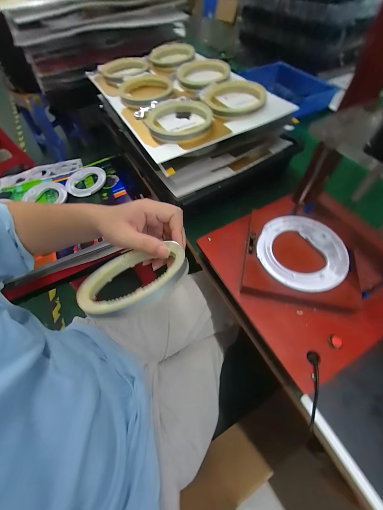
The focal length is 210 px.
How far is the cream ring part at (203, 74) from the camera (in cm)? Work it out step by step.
Edge pixels: (178, 82), (227, 63)
Real size ≈ 12.7 cm
Size in the image = √((227 − 178)² + (82 − 63)²) = 53 px
Depth = focal length × real size ÷ size in the image = 210 × 12.7 ÷ 53 = 50.3 cm
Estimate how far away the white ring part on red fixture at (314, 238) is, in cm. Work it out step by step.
Edge pixels: (255, 254), (348, 254)
Real size ≈ 14.7 cm
Size in the image = 348 − 255 = 93 px
Depth = focal length × real size ÷ size in the image = 210 × 14.7 ÷ 93 = 33.2 cm
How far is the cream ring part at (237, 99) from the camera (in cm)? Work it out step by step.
Edge pixels: (207, 105), (264, 89)
Real size ≈ 12.4 cm
Size in the image = √((264 − 207)² + (105 − 89)²) = 59 px
Depth = focal length × real size ÷ size in the image = 210 × 12.4 ÷ 59 = 44.1 cm
